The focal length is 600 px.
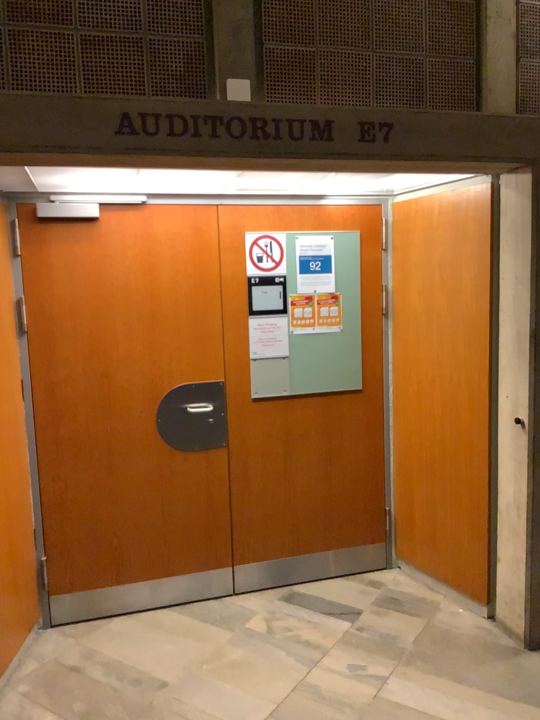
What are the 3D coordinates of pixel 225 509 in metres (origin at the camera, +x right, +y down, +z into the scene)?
(-0.23, 0.83, 3.19)

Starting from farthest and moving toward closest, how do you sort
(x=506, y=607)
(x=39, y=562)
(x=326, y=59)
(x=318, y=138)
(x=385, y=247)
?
(x=385, y=247), (x=39, y=562), (x=506, y=607), (x=326, y=59), (x=318, y=138)

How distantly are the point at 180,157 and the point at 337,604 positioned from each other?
228 centimetres

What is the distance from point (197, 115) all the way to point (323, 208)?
1216 mm

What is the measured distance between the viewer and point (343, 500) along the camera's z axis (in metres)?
3.37

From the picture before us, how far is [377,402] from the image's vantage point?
338cm

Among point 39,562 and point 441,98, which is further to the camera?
point 39,562

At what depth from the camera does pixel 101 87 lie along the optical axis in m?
2.24

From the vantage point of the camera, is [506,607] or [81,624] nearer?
[506,607]

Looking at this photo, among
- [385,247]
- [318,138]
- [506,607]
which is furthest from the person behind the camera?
[385,247]

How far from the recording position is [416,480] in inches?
129

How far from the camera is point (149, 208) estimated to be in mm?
2914

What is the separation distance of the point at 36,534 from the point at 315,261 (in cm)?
195

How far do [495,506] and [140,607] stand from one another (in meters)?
1.83

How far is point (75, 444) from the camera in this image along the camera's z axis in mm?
2941

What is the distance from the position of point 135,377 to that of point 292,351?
2.71ft

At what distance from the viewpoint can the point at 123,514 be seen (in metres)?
3.04

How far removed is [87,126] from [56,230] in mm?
950

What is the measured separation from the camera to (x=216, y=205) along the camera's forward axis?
299 cm

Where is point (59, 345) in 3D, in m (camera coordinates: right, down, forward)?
(-1.00, -0.03, 2.87)

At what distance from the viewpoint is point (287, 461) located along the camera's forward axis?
3.25 meters

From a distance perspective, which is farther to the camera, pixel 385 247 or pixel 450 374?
pixel 385 247

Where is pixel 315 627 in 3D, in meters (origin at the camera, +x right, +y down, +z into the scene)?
(0.22, 1.31, 2.86)
